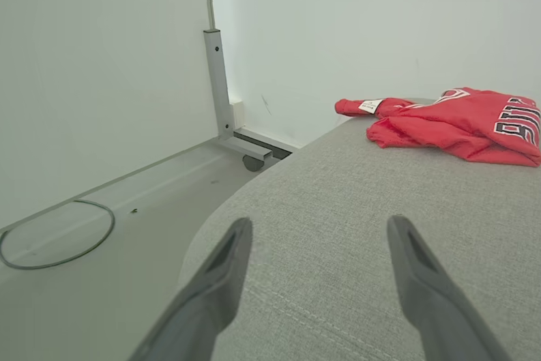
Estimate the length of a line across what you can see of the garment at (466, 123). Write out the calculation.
Real span ≈ 28.4 cm
Edges: (336, 104), (539, 134)
Apparent span = √((539 − 336)² + (134 − 104)²) = 205 px
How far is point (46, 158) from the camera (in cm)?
67.9
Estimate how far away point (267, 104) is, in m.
0.985
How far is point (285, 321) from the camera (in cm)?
24.5
